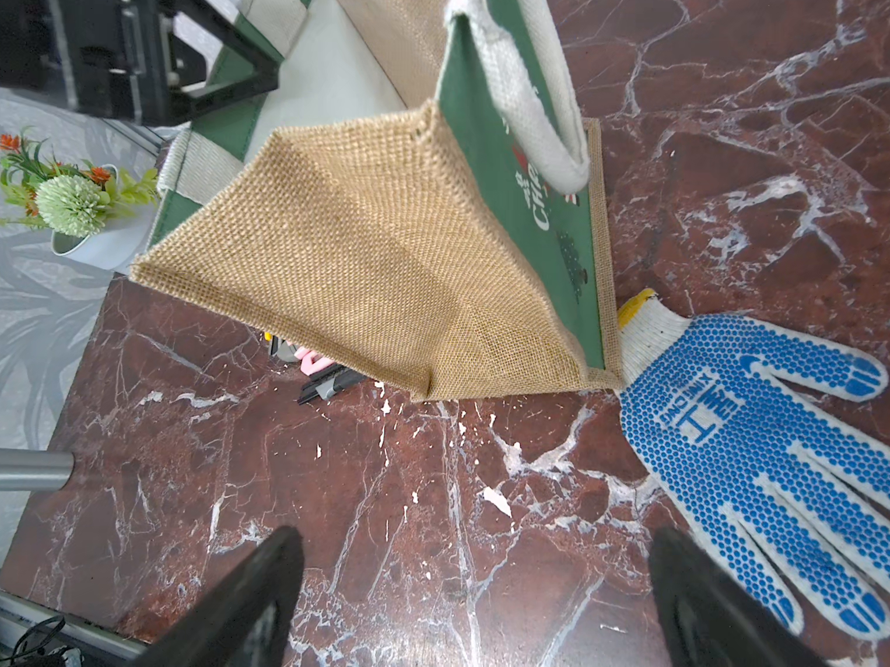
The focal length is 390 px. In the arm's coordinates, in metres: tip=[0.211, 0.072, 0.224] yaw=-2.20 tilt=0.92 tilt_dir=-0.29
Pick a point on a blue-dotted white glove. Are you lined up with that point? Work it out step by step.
Blue-dotted white glove: at (763, 469)
Where the gripper would land if lowered straight down: (594, 510)
Error right in the picture: about 0.108 m
Error up in the picture: about 0.025 m
Picture right, in the arm's axes = (cos(yaw), sin(yaw)) = (cos(-2.20), sin(-2.20)) = (-0.589, -0.808)
Picture up, in the arm's axes = (-sin(yaw), cos(yaw)) = (0.808, -0.589)
Move = error right * picture right + error up * picture up = 0.108 * (-0.589, -0.808) + 0.025 * (0.808, -0.589) = (-0.043, -0.102) m
New position = tip + move = (0.211, 0.072) + (-0.043, -0.102) = (0.168, -0.030) m
Distance to move = sqrt((-0.043)^2 + (-0.102)^2) = 0.111 m
Lined up (within 0.02 m)? 0.111 >= 0.02, so no
